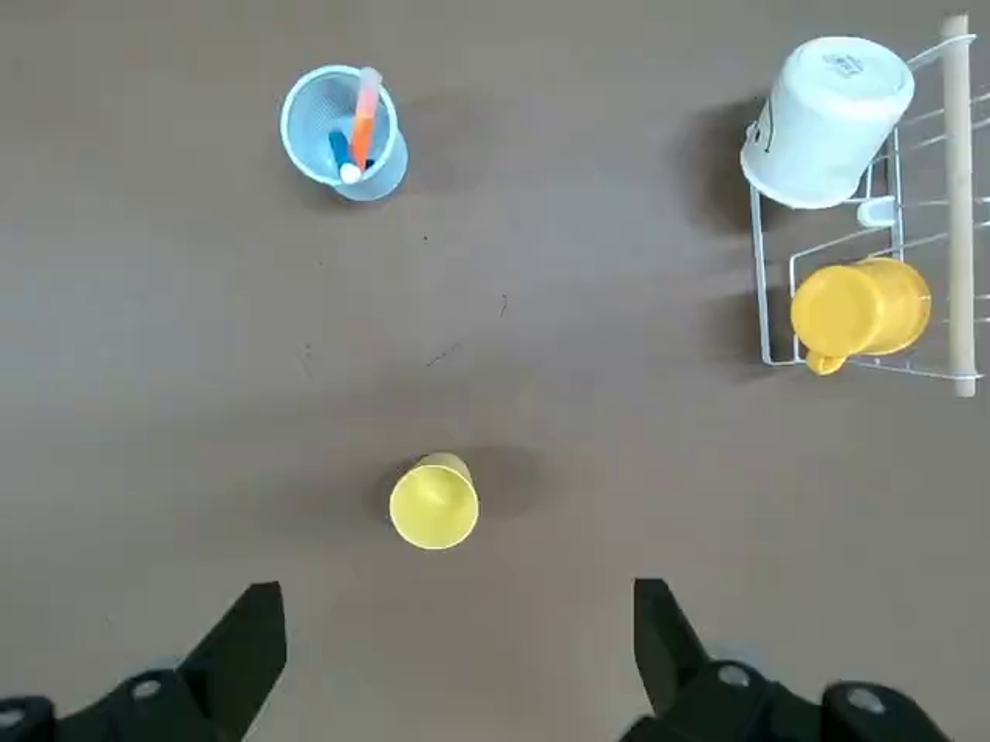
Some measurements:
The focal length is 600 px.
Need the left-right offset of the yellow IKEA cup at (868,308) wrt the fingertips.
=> right 265 mm
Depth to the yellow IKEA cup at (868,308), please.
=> roughly 411 mm
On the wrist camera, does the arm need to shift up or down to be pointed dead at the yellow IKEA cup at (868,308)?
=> up
